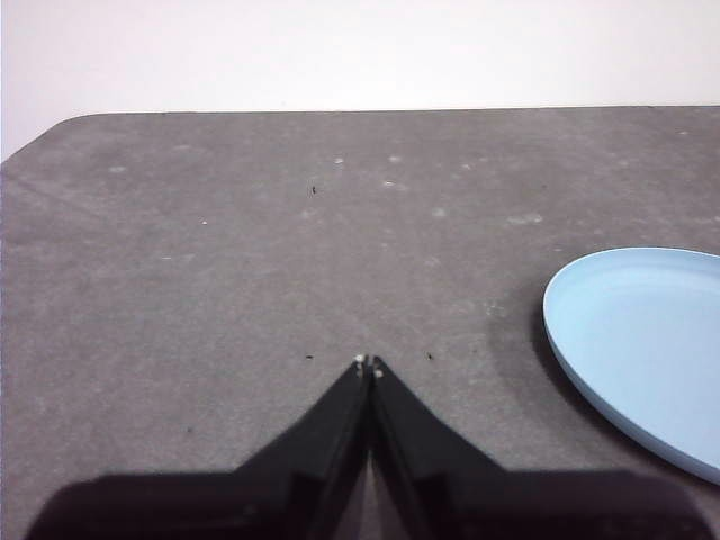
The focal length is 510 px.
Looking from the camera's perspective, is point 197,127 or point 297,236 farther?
point 197,127

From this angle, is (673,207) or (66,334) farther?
(673,207)

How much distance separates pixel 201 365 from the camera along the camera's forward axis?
30.0 cm

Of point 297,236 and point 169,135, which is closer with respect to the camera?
point 297,236

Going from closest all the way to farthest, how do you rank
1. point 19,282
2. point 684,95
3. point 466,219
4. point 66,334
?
point 66,334 < point 19,282 < point 466,219 < point 684,95

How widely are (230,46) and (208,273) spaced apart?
0.44 metres

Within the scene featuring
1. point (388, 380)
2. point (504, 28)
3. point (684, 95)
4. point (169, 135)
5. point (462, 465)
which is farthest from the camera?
point (684, 95)

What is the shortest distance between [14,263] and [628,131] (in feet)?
2.32

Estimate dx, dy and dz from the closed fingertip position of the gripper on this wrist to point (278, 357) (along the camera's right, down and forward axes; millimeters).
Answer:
(-54, 25, 174)

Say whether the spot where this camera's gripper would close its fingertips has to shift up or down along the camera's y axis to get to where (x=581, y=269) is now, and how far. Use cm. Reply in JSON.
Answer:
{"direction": "up", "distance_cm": 2.8}

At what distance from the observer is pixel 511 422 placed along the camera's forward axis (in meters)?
0.27

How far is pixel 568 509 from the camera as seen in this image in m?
0.05

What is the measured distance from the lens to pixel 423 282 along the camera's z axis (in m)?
0.38

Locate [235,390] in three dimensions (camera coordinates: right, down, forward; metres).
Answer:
(-0.074, 0.067, 0.284)

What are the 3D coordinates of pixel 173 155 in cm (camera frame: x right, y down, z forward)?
(-22.2, -13.1, 58.5)

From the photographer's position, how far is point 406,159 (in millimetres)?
590

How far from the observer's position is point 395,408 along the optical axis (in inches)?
3.94

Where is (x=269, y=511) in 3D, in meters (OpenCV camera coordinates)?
(-0.010, 0.025, 0.053)

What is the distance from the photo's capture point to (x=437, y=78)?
74.1cm

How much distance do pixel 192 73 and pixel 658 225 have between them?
23.88 inches

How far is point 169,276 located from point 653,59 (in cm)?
74.7

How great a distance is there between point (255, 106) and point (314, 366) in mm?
543

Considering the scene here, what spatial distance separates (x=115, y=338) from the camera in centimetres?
31.8

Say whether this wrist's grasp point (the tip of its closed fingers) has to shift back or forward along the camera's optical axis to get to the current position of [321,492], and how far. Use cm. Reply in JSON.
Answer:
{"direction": "back", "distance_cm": 6.2}

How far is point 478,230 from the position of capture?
44.9 centimetres

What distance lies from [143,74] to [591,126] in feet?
2.02

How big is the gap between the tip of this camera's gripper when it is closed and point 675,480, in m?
0.19
